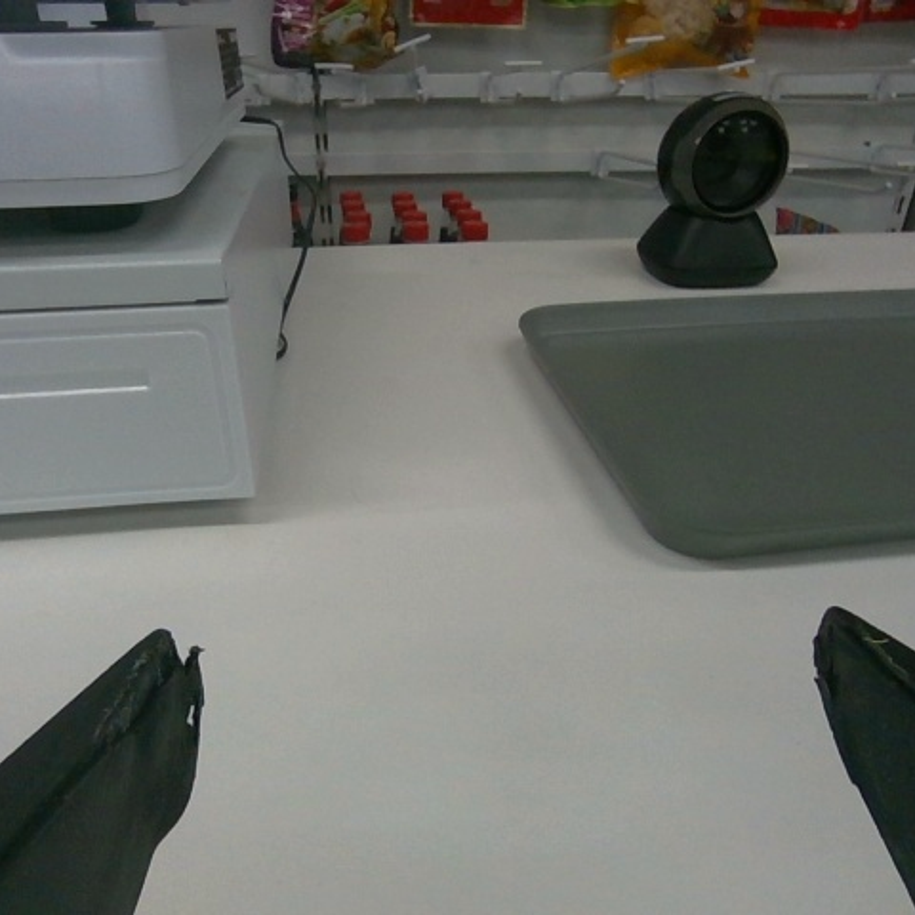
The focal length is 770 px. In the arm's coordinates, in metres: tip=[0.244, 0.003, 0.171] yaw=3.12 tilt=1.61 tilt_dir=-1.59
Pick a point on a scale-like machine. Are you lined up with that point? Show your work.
Scale-like machine: at (14, 88)
Going straight down, the gripper lands: below the picture
Error right in the picture ≈ -0.135 m
Error up in the picture ≈ 0.191 m
Picture right, in the arm's axes = (cos(yaw), sin(yaw)) = (cos(3.12), sin(3.12)) = (-1.000, 0.022)
Picture up, in the arm's axes = (-sin(yaw), cos(yaw)) = (-0.022, -1.000)
Move = error right × picture right + error up × picture up = -0.135 × (-1.000, 0.022) + 0.191 × (-0.022, -1.000) = (0.131, -0.194) m
New position = tip + move = (0.244, 0.003) + (0.131, -0.194) = (0.375, -0.191) m
Length of the move = √(0.131² + (-0.194)²) = 0.234 m
Lined up (within 0.02 m)? 0.234 ≥ 0.02, so no
